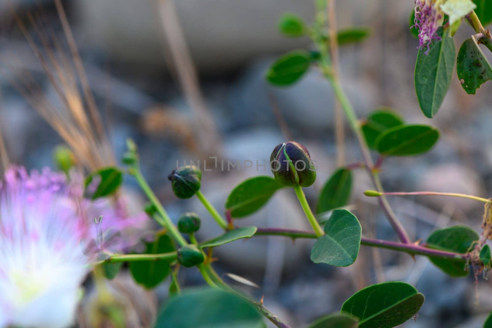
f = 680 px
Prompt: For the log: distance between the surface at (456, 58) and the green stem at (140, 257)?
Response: About 15.2 centimetres

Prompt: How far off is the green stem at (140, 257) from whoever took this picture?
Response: About 28.5 centimetres

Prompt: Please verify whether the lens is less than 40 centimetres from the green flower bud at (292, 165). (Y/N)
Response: Y

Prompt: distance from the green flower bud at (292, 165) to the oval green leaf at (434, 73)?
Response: About 6.6 centimetres

